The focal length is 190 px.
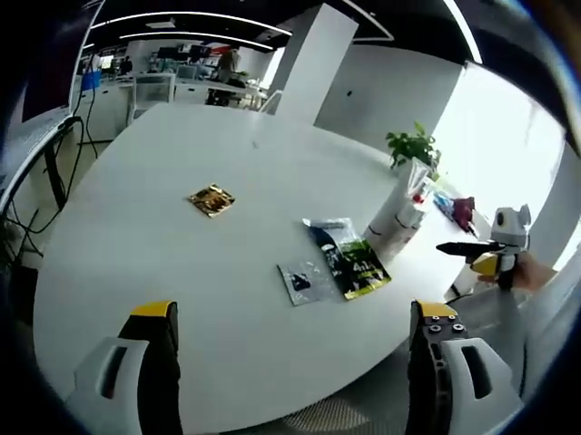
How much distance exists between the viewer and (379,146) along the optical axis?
2.667 metres

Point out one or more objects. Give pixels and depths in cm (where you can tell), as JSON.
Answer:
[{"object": "small clear sachet", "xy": [302, 281]}, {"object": "green-black sachet", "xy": [352, 261], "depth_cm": 30.1}, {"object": "gold sachet", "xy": [211, 199], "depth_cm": 29.9}, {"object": "potted plant", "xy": [414, 145], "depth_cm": 87.5}]

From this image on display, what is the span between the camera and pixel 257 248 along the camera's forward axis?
0.259 m

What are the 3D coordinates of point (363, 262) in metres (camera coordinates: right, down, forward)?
(0.119, 0.079, 0.309)

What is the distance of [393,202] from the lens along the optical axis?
0.302 meters

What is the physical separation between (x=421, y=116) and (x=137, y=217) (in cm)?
304.1

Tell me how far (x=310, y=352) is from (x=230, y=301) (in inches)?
4.12

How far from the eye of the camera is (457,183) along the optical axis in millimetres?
1735

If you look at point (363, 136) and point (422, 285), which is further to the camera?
point (363, 136)

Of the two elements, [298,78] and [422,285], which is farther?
[298,78]

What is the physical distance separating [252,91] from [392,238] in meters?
2.928

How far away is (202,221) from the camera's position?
0.259 m

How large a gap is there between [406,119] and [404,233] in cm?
278.5

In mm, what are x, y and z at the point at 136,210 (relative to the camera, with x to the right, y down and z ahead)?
(-241, -9, 219)

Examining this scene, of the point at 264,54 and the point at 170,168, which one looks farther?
the point at 264,54

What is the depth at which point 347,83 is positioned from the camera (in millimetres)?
2901

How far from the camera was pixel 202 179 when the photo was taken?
334mm

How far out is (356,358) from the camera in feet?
0.571
